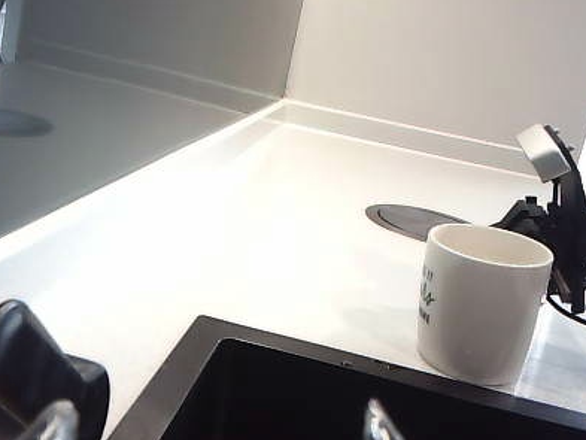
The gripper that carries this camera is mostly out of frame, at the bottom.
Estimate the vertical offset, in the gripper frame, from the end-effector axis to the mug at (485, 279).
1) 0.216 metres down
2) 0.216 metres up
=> 1
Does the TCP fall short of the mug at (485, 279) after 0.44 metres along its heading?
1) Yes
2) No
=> 2
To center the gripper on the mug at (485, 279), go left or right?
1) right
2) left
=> 1
